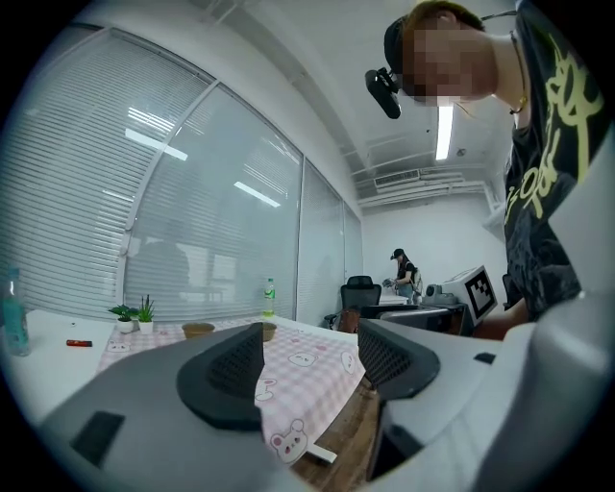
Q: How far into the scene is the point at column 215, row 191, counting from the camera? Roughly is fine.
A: Around 70 centimeters.
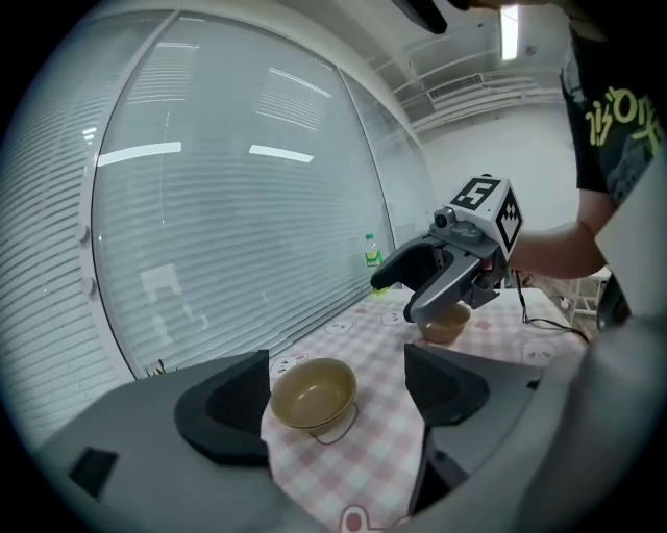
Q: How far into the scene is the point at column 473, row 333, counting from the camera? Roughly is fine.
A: Around 25 centimeters.
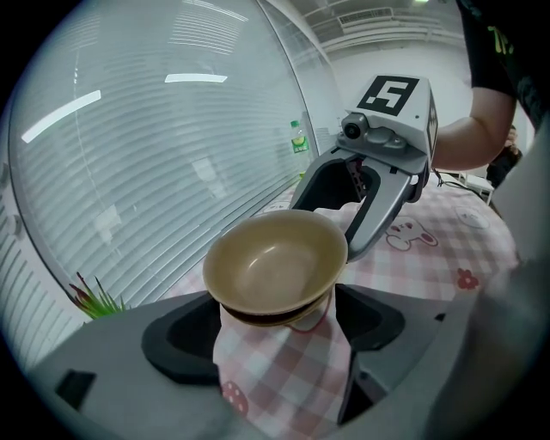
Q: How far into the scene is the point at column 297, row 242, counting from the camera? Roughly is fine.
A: Around 11 centimeters.
